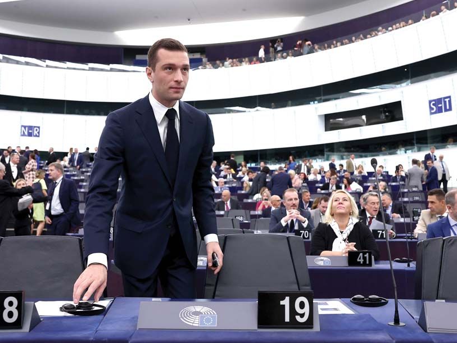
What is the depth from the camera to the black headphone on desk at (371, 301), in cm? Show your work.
Opposite edges: (350, 300), (388, 301)
Physical size across the view ~ 12.5 cm
Apparent size = sqrt((388 - 350)**2 + (301 - 300)**2) = 38 px
Focal length ~ 510 px
Depth = focal length * physical size / apparent size = 510 * 12.5 / 38 = 167.8 cm
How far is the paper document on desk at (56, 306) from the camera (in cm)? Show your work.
Opposite edges: (36, 309), (108, 307)
Physical size across the view ~ 22.7 cm
Apparent size = sqrt((108 - 36)**2 + (309 - 307)**2) = 72 px
Depth = focal length * physical size / apparent size = 510 * 22.7 / 72 = 160.8 cm
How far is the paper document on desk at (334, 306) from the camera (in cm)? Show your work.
Opposite edges: (318, 313), (354, 312)
Physical size across the view ~ 11.5 cm
Apparent size = sqrt((354 - 318)**2 + (313 - 312)**2) = 36 px
Depth = focal length * physical size / apparent size = 510 * 11.5 / 36 = 162.9 cm
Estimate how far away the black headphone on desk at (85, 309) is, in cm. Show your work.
Opposite edges: (59, 308), (106, 308)
Physical size across the view ~ 13.8 cm
Apparent size = 106 - 59 = 47 px
Depth = focal length * physical size / apparent size = 510 * 13.8 / 47 = 149.7 cm
